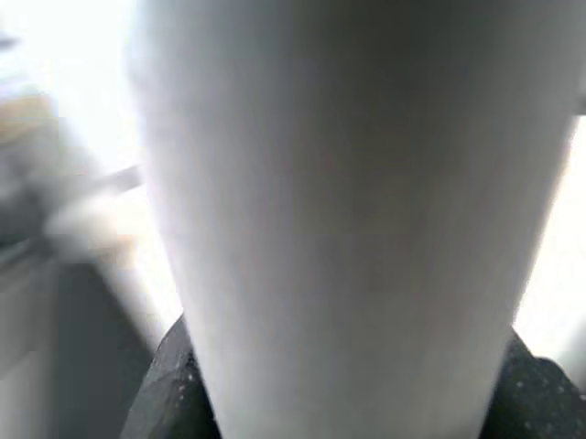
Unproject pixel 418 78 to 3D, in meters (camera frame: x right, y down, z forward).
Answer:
(0.014, -0.015, 0.039)

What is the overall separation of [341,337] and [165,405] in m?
0.03

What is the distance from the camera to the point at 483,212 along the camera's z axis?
4.7 centimetres

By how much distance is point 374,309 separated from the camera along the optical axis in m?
0.05

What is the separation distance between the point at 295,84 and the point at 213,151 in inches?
0.50

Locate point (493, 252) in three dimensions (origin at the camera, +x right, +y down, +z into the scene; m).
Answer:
(0.028, 0.005, 0.051)

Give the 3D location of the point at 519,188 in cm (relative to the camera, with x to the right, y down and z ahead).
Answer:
(3.0, -0.4, 4.8)

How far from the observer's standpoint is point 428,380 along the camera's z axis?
0.187 feet

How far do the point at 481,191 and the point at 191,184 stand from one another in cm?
3.7

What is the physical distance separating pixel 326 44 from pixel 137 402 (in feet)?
0.20

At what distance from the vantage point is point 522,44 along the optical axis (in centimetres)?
4.0

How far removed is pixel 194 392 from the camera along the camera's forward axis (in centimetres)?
6.3

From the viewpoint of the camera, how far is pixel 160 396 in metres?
0.06

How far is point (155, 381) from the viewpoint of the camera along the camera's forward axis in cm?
6.3

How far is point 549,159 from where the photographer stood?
47mm

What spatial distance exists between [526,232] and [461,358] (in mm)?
22

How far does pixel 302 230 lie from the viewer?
46mm

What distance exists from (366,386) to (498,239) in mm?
29
